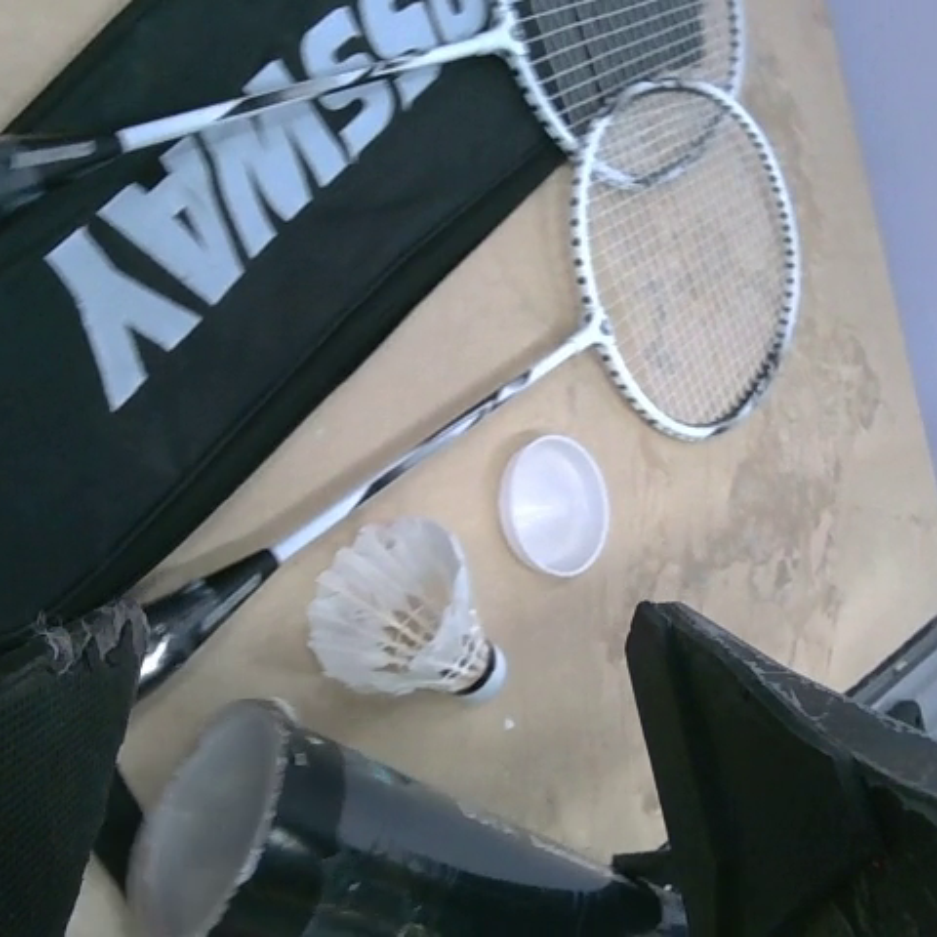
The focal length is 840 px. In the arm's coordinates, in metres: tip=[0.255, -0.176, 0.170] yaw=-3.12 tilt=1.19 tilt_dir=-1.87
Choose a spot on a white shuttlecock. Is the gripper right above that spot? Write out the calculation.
White shuttlecock: pixel (371, 625)
Spot straight below the gripper: (115, 648)
Error right in the image ≈ 0.094 m
Error up in the image ≈ 0.012 m
Image right, in the arm's axes = (cos(yaw), sin(yaw)) = (cos(-3.12), sin(-3.12)) = (-1.000, -0.022)
Image up, in the arm's axes = (-sin(yaw), cos(yaw)) = (0.022, -1.000)
Move = error right · image right + error up · image up = 0.094 · (-1.000, -0.022) + 0.012 · (0.022, -1.000) = (-0.094, -0.014) m
Target = tip + move = (0.255, -0.176) + (-0.094, -0.014) = (0.161, -0.190) m
Distance to move = √((-0.094)² + (-0.014)²) = 0.095 m
Lined up (within 0.02 m)? 0.095 ≥ 0.02, so no
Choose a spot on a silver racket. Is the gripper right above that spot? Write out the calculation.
Silver racket: pixel (688, 243)
Spot straight below the gripper: (115, 648)
Error right in the image ≈ 0.307 m
Error up in the image ≈ 0.248 m
Image right, in the arm's axes = (cos(yaw), sin(yaw)) = (cos(-3.12), sin(-3.12)) = (-1.000, -0.022)
Image up, in the arm's axes = (-sin(yaw), cos(yaw)) = (0.022, -1.000)
Move = error right · image right + error up · image up = 0.307 · (-1.000, -0.022) + 0.248 · (0.022, -1.000) = (-0.302, -0.255) m
Target = tip + move = (0.255, -0.176) + (-0.302, -0.255) = (-0.047, -0.431) m
Distance to move = √((-0.302)² + (-0.255)²) = 0.395 m
Lined up (within 0.02 m)? 0.395 ≥ 0.02, so no
